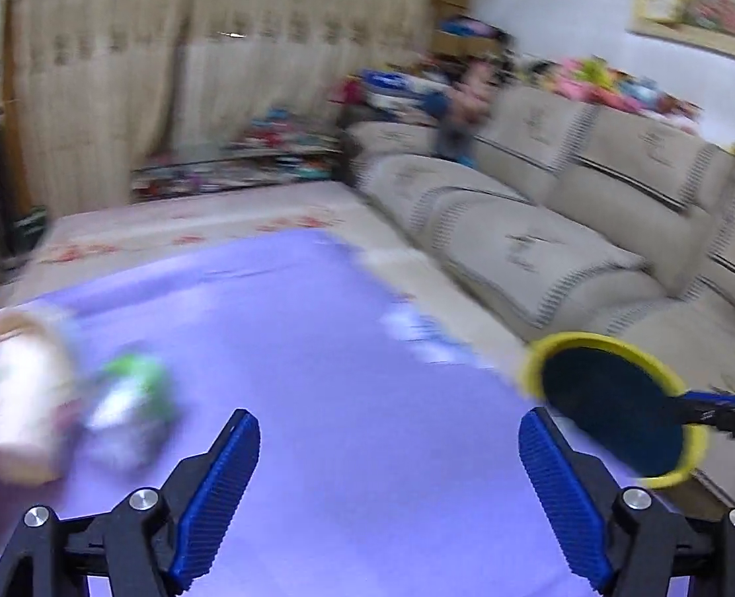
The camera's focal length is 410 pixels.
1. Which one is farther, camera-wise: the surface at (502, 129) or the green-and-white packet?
surface at (502, 129)
